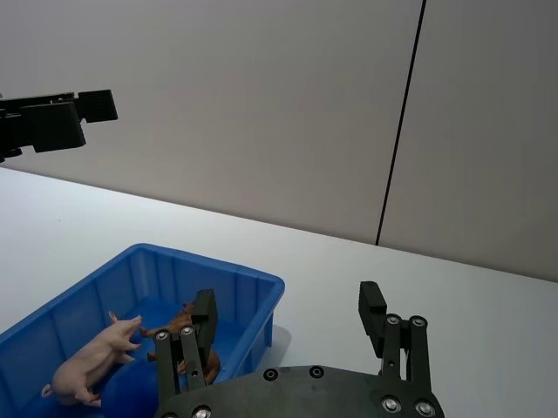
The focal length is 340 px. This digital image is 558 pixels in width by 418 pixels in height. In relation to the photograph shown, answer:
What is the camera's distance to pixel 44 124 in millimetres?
196

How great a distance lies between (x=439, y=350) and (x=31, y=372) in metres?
0.38

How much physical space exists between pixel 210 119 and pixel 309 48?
0.19 m

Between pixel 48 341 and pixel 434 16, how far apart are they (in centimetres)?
52.8

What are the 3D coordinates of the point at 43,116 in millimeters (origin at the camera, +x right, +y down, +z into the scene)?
(-134, -53, 194)

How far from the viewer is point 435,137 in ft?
1.51

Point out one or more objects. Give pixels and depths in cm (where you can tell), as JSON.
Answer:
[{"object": "pink doll", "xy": [92, 361], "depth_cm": 28.5}, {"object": "box", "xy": [254, 284], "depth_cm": 34.3}, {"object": "brown doll", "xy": [180, 326]}]

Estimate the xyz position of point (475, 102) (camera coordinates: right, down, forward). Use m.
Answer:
(0.250, -0.135, 0.429)

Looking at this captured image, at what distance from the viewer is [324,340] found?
0.36 meters

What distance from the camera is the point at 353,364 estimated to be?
336mm

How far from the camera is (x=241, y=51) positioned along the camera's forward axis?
0.50m

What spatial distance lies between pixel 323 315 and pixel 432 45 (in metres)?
0.36

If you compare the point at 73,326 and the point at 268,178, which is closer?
the point at 73,326

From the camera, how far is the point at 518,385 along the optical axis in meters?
0.32

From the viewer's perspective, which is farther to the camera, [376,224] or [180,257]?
[376,224]

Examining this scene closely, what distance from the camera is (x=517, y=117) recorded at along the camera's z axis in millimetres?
420

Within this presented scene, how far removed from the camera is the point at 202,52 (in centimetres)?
51.5

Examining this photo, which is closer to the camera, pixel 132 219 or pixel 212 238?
pixel 212 238
